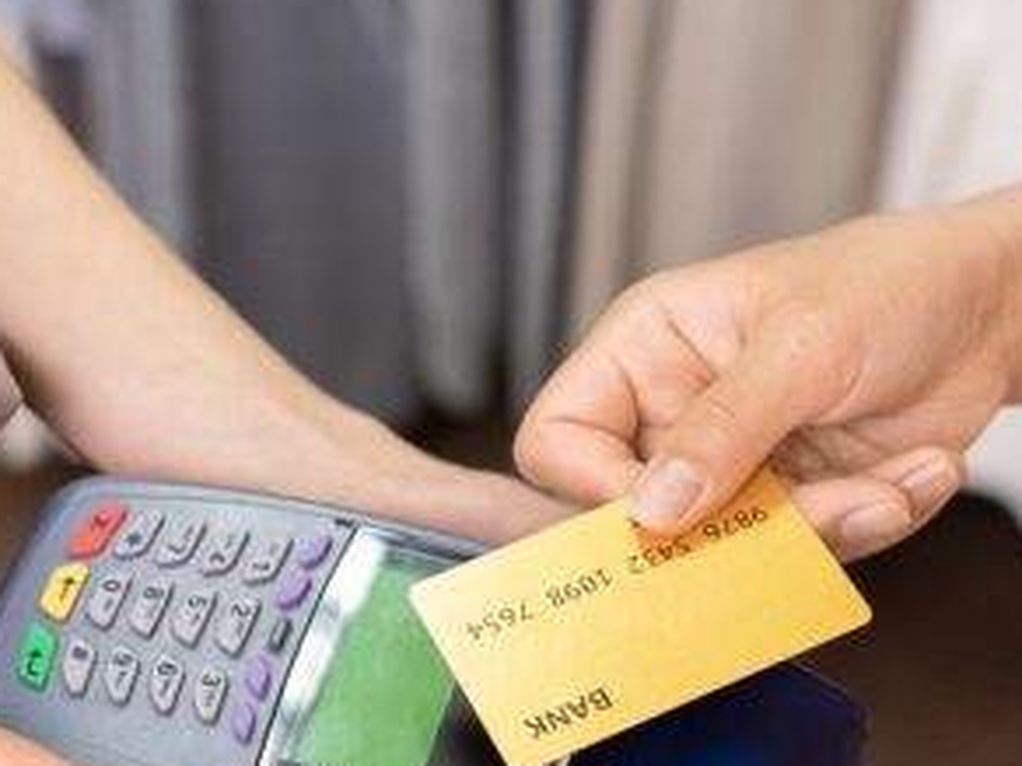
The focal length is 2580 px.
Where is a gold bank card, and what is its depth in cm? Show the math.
Location: (631, 617)
Opposite edges: (449, 666), (841, 568)
Span in pixels = √((841 − 449)² + (666 − 568)²) = 404 px
True span ≈ 8.2 cm
Depth = focal length × true span / span in pixels = 2580 × 8.2 / 404 = 52.4 cm
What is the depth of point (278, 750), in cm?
53.9
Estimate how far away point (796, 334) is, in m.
0.557
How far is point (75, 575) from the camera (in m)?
0.576
